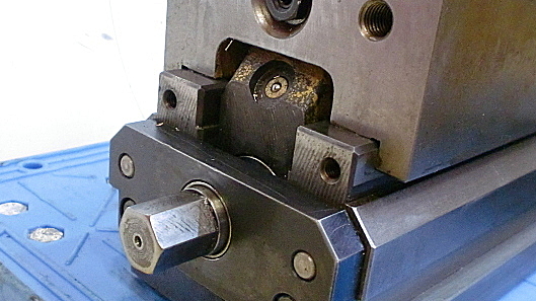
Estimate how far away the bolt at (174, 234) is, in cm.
21.0
